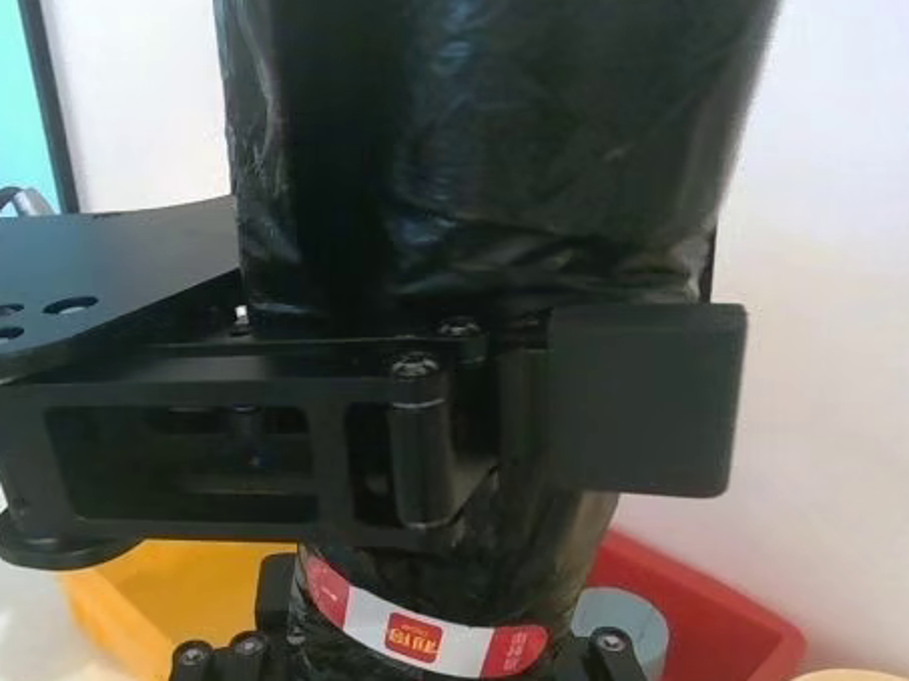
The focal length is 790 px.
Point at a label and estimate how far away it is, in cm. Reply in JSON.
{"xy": [416, 639], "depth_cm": 10.3}
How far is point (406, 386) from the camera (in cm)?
7.0
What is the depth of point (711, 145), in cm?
7.1
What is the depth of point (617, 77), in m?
0.065
